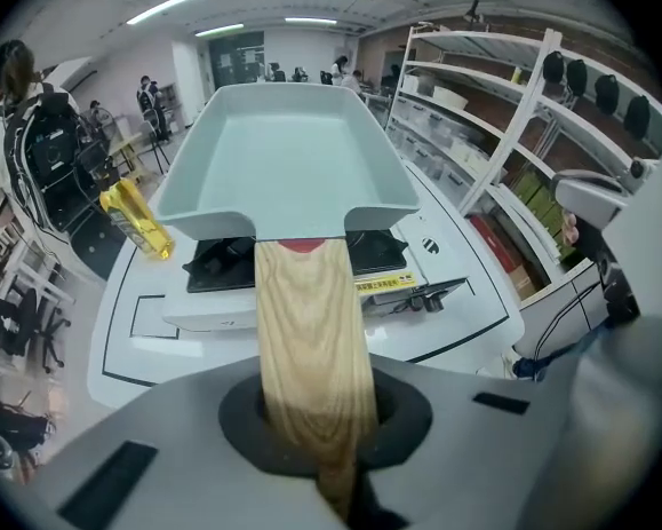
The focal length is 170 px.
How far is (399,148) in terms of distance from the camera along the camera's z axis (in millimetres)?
2050

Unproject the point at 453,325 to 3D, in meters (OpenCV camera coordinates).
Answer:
(0.200, 0.098, 0.244)

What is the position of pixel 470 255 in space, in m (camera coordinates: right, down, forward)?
(0.310, -0.019, 0.329)

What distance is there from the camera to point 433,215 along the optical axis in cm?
40.0

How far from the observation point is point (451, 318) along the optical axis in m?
0.25

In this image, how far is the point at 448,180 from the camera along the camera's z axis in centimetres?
149.7

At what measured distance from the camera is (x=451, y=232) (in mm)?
369

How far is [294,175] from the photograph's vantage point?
0.423ft

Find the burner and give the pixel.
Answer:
[223, 262]

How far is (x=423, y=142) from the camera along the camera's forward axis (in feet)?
5.48

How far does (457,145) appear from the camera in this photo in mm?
1313

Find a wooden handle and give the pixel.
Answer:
(310, 340)
